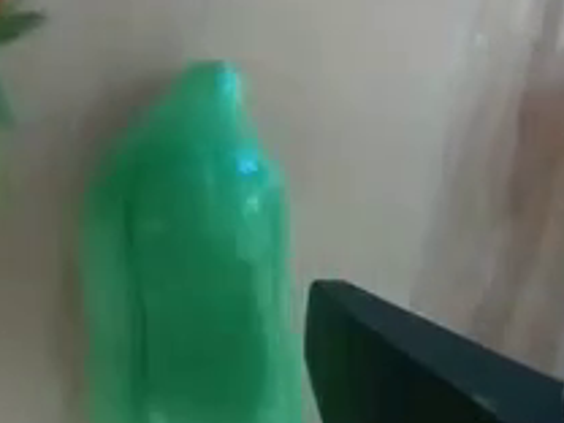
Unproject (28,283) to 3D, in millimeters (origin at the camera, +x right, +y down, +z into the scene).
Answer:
(-39, 11, 131)

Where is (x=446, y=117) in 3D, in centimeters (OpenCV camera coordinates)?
(2.6, -1.6, 16.0)

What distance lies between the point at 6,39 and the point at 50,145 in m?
0.019

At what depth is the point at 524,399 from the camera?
0.081m

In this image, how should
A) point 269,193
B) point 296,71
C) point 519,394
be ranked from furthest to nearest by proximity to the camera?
point 296,71 → point 269,193 → point 519,394

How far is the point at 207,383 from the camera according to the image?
119 millimetres

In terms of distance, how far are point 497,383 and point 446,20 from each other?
0.088m

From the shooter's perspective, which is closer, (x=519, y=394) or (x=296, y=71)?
(x=519, y=394)

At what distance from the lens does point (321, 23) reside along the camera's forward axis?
148 millimetres

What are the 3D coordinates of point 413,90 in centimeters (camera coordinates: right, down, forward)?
(2.1, -2.0, 15.6)

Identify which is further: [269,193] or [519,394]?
[269,193]

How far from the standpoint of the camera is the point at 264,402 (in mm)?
121

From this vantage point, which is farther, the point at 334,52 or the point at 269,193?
the point at 334,52

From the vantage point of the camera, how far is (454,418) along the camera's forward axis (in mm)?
82

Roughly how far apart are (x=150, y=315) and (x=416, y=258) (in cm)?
5.7

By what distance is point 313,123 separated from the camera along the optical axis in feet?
0.489

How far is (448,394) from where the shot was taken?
8.3 cm

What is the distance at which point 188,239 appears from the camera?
118mm

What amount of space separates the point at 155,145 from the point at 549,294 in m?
0.085

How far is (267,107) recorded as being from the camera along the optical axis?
0.476ft

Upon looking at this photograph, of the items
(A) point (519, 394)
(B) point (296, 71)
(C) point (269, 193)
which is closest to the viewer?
(A) point (519, 394)

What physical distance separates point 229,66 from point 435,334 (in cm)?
6.2
